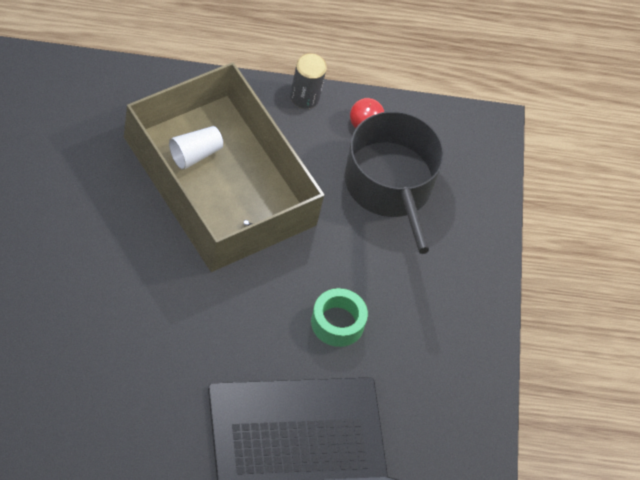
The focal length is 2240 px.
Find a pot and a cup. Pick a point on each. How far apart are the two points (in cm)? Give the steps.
Pot: pixel (394, 167), depth ≈ 486.7 cm
Cup: pixel (195, 146), depth ≈ 475.0 cm
Gap in the image plane ≈ 42.8 cm
Depth gap = 486.7 - 475.0 = 11.7 cm
Straight-line distance = √(gap in the image plane² + depth gap²) = √(42.8² + 11.7²) = 44.4 cm
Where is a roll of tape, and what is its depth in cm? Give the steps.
Location: (332, 331)
Opposite edges: (330, 344), (348, 290)
Size in the image = √((348 - 330)² + (344 - 290)²) = 57 px
Physical size ≈ 11.8 cm
Distance = focal length · physical size / size in the image = 2240 · 11.8 / 57 = 463.7 cm
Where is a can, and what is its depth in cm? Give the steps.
Location: (308, 80)
Opposite edges: (293, 78), (322, 84)
Size in the image = √((322 - 293)² + (84 - 78)²) = 30 px
Physical size ≈ 6.5 cm
Distance = focal length · physical size / size in the image = 2240 · 6.5 / 30 = 485.3 cm
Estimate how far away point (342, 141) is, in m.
4.89
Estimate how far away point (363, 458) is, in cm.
447.2
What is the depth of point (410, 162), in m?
4.88
